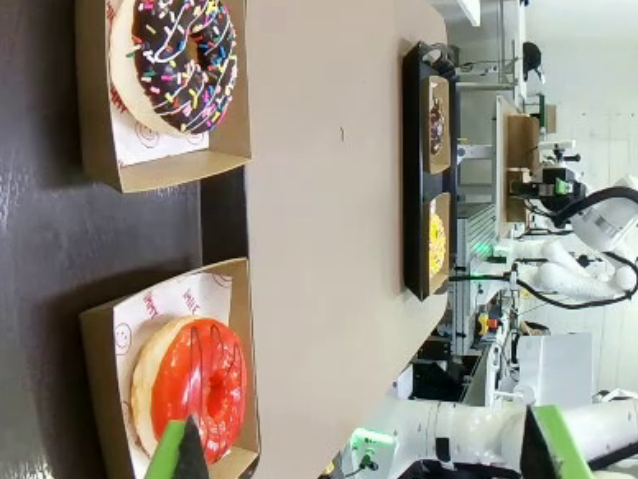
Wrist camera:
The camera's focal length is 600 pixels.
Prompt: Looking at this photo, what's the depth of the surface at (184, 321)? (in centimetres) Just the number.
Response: 33.6

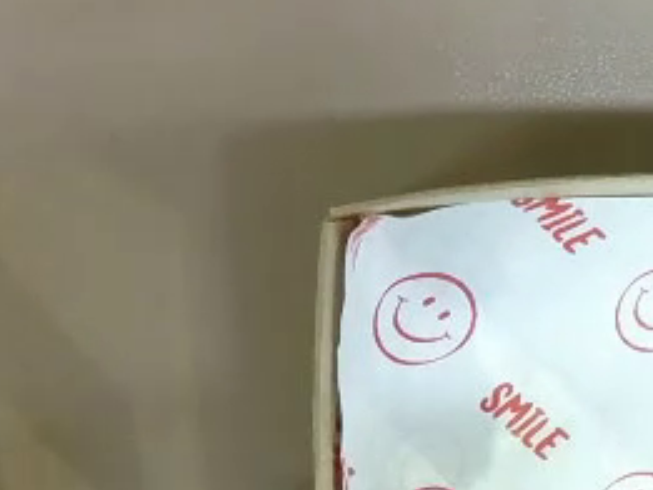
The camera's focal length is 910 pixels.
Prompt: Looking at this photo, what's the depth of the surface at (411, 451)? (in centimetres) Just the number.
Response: 16.3

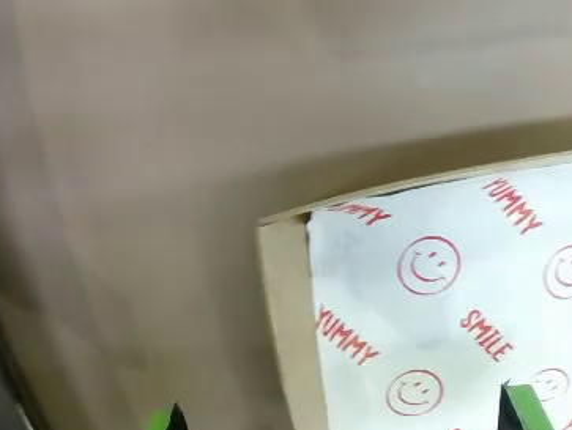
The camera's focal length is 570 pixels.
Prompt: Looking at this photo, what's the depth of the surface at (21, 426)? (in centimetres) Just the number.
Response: 17.5

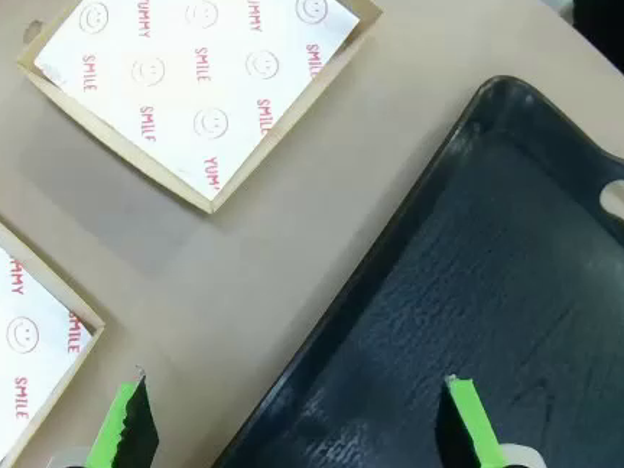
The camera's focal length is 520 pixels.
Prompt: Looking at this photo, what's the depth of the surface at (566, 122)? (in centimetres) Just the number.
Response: 27.5

